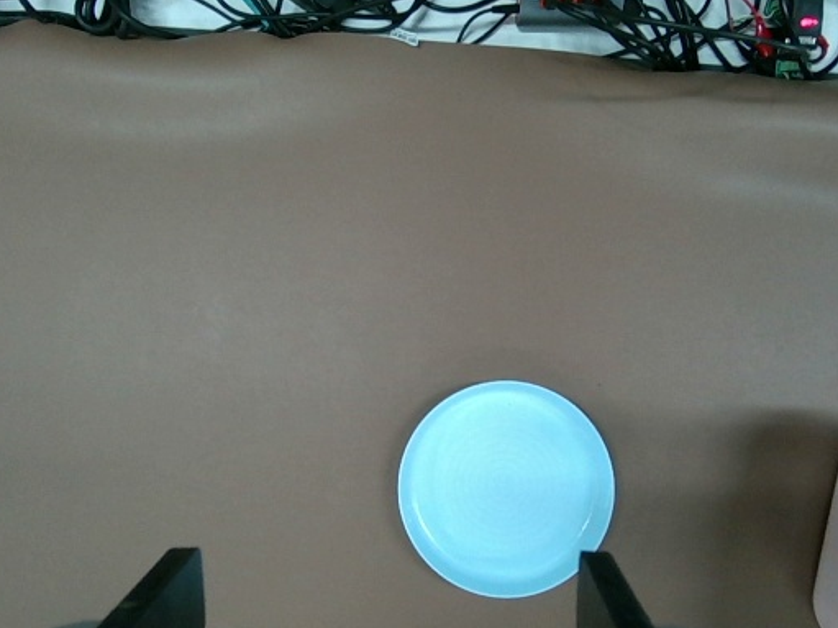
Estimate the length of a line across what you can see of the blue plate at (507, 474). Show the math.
True span ≈ 18.7 cm
Opposite edges: (435, 570), (576, 406)
Span in the image = √((576 − 435)² + (570 − 406)²) = 216 px
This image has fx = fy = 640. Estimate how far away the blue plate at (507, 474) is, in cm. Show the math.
Depth = focal length × true span ÷ span in the image = 640 × 18.7 ÷ 216 = 55.4 cm
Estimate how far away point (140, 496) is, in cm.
56.8
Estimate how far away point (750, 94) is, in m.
0.579
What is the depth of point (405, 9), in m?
0.589
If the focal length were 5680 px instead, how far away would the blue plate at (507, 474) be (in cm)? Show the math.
Depth = focal length × true span ÷ span in the image = 5680 × 18.7 ÷ 216 = 491.7 cm
